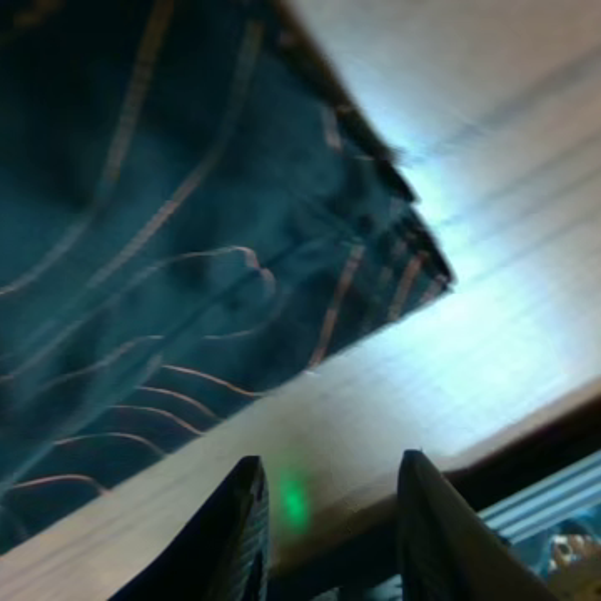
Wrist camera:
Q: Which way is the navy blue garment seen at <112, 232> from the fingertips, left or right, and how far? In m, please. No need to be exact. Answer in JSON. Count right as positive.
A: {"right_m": -0.05}
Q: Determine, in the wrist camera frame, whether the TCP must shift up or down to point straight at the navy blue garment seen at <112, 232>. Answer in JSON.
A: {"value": "up"}
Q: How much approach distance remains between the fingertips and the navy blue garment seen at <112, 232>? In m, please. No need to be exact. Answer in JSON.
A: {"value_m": 0.05}
